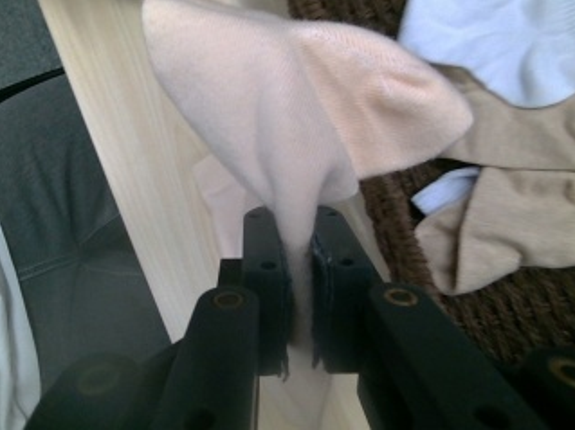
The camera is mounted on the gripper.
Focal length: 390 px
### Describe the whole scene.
A black two-jaw gripper is holding a pale pink sock over a light wooden surface. To the right, beige and white or pale blue socks lie on a dark brown woven surface. On the left, beyond the edge of the wood, there is some dark grey material.

### Let me know the depth of the pink sock near column 298, row 134. [centimetres]
roughly 8.3 cm

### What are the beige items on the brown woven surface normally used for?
Wearing on the feet.

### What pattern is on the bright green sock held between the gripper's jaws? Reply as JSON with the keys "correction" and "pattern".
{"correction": "The sock in the jaws is pale pink, not bright green.", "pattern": "none, it looks plain"}

